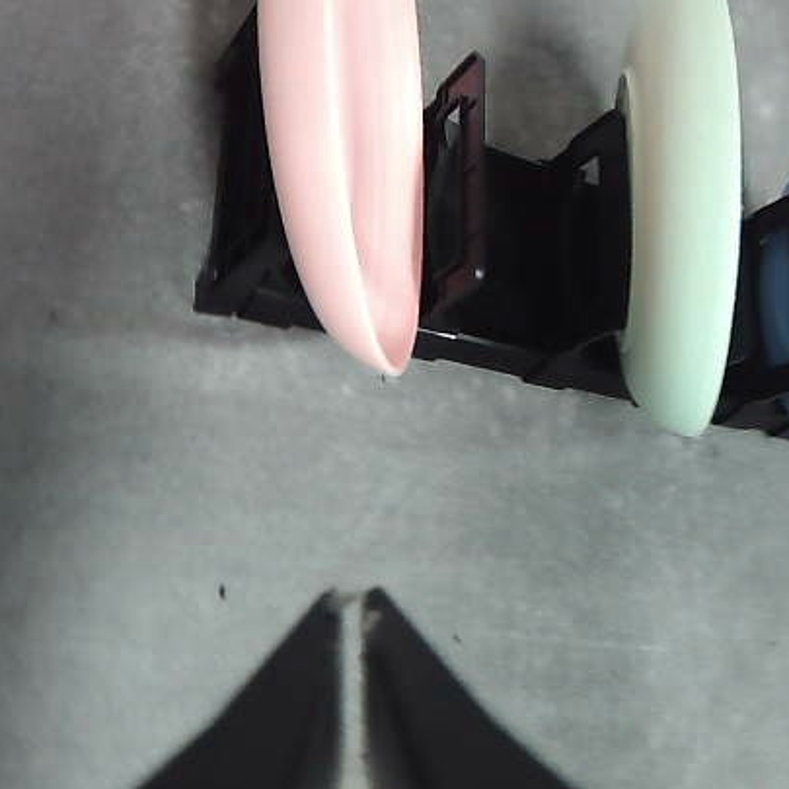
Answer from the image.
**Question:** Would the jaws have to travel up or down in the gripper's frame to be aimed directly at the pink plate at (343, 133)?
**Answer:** up

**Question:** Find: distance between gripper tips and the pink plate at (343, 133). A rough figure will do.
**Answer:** 17 cm

